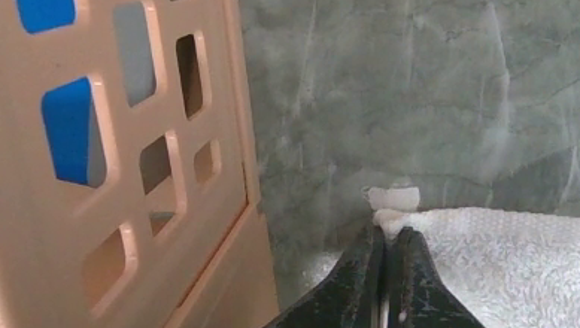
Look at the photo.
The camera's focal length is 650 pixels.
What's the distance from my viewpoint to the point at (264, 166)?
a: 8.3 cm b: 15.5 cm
b
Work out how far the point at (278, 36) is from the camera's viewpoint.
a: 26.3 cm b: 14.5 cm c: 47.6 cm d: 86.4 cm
b
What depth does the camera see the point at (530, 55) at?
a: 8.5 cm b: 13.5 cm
b
